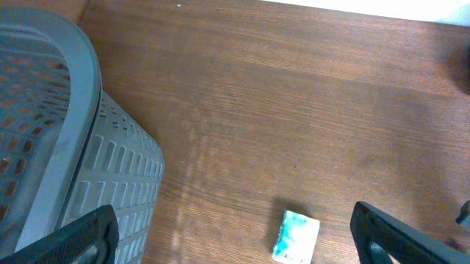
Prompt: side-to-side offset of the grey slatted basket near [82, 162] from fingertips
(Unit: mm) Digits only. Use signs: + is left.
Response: 99

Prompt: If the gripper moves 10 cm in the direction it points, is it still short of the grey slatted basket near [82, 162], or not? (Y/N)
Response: N

